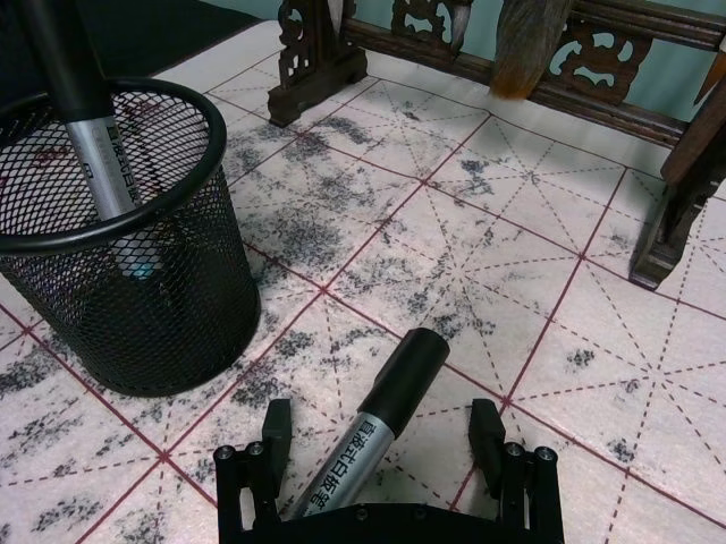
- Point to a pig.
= no pig in view
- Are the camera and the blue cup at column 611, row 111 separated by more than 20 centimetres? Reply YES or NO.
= blue cup not found
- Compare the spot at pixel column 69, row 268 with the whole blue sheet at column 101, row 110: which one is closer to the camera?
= no whole blue sheet visible
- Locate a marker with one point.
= column 380, row 425
